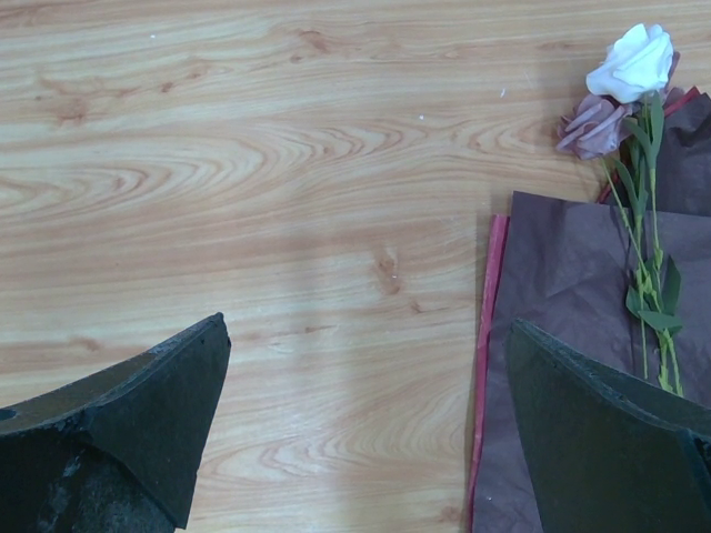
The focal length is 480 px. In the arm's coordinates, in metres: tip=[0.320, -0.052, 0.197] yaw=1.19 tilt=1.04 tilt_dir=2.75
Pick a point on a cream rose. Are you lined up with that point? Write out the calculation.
Cream rose: pixel (631, 74)
Spot straight below the gripper: (363, 337)
Gap right in the image ≈ 0.164 m
Gap up in the image ≈ 0.161 m
Image right, in the arm's axes = (cos(yaw), sin(yaw)) = (cos(1.19), sin(1.19)) = (0.372, 0.928)
Image up, in the arm's axes = (-sin(yaw), cos(yaw)) = (-0.928, 0.372)
Move = gap right × image right + gap up × image up = 0.164 × (0.372, 0.928) + 0.161 × (-0.928, 0.372) = (-0.088, 0.212) m
New position = tip + move = (0.320, -0.052) + (-0.088, 0.212) = (0.232, 0.160) m
Distance to move = √((-0.088)² + 0.212²) = 0.230 m
Lined up (within 0.02 m)? 0.230 ≥ 0.02, so no
